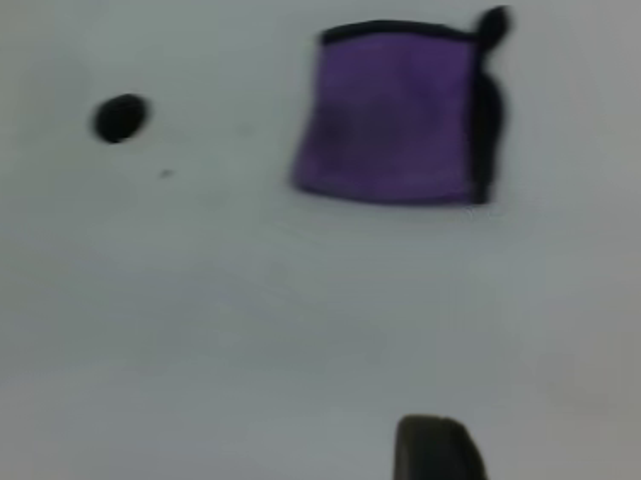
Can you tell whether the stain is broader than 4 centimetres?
No

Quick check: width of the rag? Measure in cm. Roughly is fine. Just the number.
8

